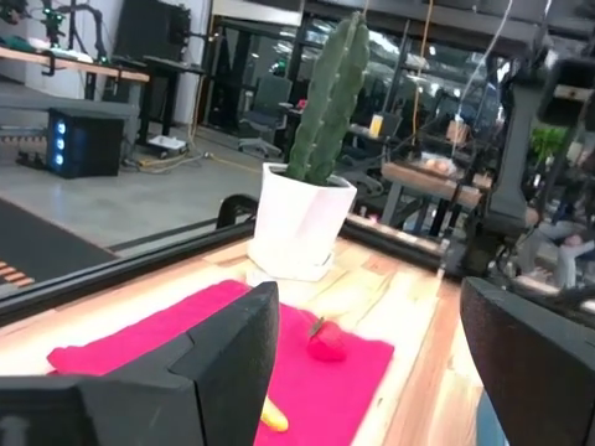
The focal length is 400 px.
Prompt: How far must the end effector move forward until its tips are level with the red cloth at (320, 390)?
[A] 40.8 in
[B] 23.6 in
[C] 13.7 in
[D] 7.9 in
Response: [D] 7.9 in

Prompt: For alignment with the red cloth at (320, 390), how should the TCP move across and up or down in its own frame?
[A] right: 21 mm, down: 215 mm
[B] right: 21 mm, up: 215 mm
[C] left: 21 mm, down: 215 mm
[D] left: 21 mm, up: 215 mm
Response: [C] left: 21 mm, down: 215 mm

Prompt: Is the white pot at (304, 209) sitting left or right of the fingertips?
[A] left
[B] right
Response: [A] left

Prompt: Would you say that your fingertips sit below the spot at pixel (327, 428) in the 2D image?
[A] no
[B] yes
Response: [A] no

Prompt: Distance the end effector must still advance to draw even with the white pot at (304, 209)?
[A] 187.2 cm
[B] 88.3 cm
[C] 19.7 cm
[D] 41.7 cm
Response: [D] 41.7 cm

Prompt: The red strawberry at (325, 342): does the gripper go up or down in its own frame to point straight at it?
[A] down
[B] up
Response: [A] down

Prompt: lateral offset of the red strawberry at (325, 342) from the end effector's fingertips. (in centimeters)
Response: Left: 1.7 cm

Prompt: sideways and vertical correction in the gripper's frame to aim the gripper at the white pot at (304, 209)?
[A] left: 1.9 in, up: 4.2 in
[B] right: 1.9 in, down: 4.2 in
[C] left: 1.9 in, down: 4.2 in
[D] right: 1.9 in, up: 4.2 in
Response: [C] left: 1.9 in, down: 4.2 in

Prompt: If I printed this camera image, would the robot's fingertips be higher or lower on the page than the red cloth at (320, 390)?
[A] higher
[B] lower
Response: [A] higher

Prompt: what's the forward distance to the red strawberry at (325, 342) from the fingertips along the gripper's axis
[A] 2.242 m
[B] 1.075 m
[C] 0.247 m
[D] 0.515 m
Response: [C] 0.247 m

